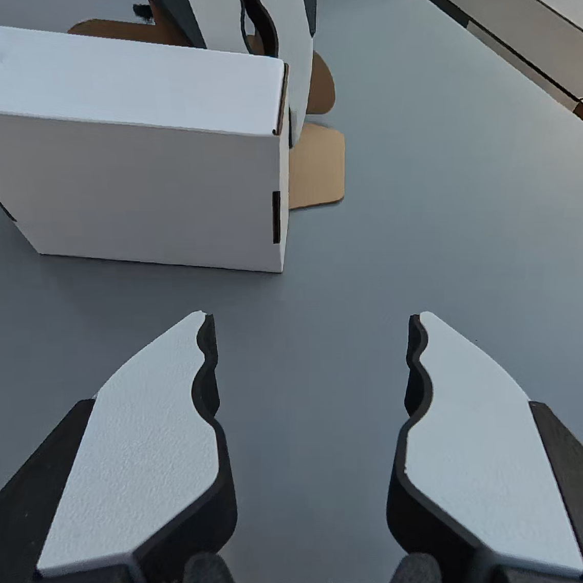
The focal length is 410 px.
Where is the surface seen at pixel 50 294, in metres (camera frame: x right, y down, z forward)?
(-0.147, 0.004, 0.263)

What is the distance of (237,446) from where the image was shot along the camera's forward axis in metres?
0.214

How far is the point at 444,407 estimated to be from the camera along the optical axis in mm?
84

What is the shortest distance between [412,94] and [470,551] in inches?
15.63

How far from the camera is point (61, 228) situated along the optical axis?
0.822 ft

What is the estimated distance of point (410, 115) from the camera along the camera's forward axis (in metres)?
0.368

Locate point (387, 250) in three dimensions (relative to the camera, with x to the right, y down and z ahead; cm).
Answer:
(6.7, -2.6, 28.9)

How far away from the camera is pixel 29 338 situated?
247mm

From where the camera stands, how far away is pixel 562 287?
27.4cm

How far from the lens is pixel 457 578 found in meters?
0.061

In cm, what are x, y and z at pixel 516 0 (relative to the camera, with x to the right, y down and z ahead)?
(24.7, -31.1, 47.9)

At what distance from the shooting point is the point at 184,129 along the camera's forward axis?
0.610 ft

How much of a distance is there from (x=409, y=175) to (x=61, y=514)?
0.319 metres

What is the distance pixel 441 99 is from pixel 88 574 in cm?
41.8

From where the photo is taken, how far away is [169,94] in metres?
0.194
